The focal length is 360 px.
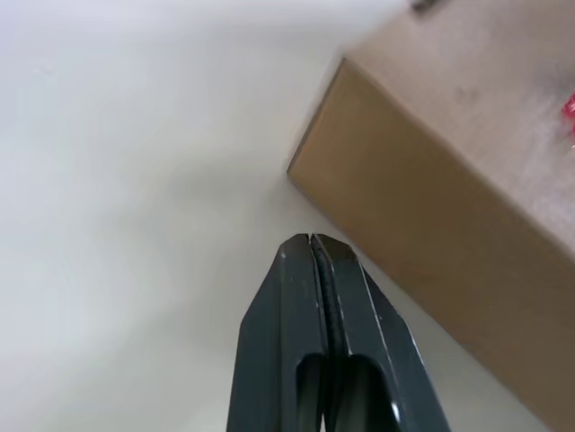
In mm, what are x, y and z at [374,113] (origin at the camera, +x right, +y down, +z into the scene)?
(21, -25, 86)

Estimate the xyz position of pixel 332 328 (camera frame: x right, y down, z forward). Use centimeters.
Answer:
(0.8, 1.9, 6.0)

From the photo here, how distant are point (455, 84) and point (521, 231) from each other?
40 millimetres

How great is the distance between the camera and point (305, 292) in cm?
6.5

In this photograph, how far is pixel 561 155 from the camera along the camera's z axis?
8.9 centimetres

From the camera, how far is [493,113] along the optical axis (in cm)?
8.8

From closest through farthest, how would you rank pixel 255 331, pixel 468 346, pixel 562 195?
pixel 255 331 → pixel 562 195 → pixel 468 346

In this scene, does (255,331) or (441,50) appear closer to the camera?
(255,331)

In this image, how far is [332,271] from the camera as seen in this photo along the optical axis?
0.069m

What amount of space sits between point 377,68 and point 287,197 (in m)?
0.063

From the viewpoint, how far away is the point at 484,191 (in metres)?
0.080

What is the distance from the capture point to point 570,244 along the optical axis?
77 millimetres

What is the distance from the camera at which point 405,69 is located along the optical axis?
85mm

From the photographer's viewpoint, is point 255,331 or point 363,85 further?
point 363,85

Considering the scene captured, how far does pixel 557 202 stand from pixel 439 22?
0.056 meters

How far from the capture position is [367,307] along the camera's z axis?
0.063 meters

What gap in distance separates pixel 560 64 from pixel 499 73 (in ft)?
0.077

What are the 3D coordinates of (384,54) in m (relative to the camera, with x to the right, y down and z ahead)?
(0.023, -0.040, 0.085)

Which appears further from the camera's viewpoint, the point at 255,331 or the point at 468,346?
the point at 468,346

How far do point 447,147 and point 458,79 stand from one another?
0.073ft

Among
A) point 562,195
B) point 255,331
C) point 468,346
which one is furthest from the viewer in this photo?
point 468,346

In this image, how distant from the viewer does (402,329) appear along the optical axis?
61 millimetres

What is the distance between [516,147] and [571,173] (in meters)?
0.016
